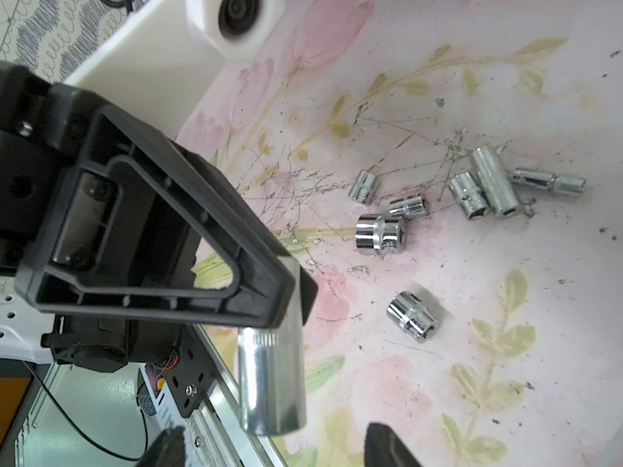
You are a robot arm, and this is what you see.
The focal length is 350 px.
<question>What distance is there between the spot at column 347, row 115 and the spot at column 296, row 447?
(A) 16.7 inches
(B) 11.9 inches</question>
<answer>(B)</answer>
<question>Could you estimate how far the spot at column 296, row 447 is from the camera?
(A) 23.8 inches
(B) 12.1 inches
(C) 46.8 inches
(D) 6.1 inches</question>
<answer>(B)</answer>
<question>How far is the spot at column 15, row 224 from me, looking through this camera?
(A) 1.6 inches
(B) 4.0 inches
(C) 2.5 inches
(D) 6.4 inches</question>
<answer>(B)</answer>
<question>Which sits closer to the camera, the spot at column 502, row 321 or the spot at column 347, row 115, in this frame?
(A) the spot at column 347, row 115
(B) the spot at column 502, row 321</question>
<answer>(B)</answer>
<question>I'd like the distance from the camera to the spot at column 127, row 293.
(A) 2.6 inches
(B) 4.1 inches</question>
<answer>(B)</answer>
